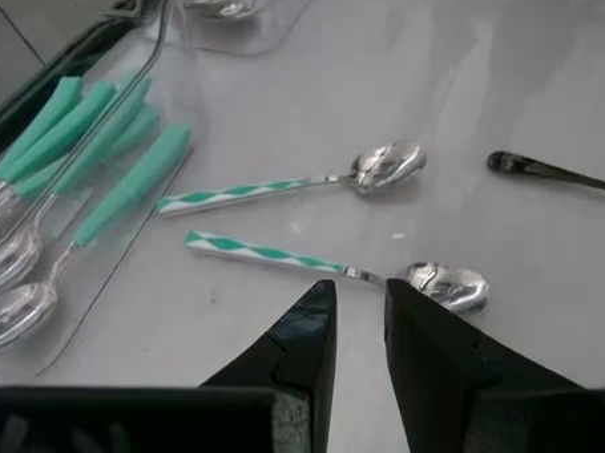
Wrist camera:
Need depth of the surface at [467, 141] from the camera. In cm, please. 30
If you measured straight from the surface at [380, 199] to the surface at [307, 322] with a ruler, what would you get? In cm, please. 21
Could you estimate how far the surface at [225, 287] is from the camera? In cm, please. 26
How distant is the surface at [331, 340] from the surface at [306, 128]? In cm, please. 25
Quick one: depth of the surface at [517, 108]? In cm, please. 31
